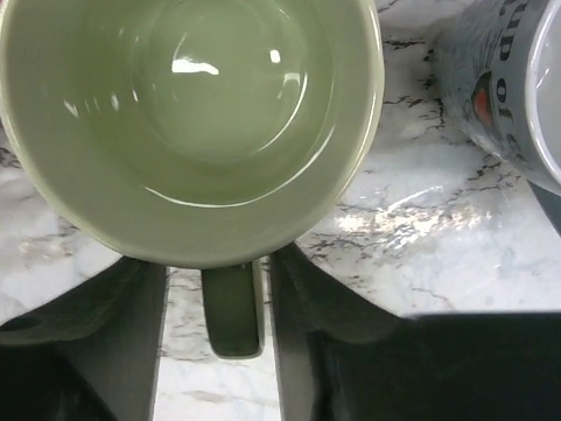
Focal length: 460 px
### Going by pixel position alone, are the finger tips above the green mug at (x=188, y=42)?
no

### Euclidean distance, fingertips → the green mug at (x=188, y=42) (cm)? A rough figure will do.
around 7 centimeters

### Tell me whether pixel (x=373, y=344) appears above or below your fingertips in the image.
below

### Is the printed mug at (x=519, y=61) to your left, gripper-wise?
no

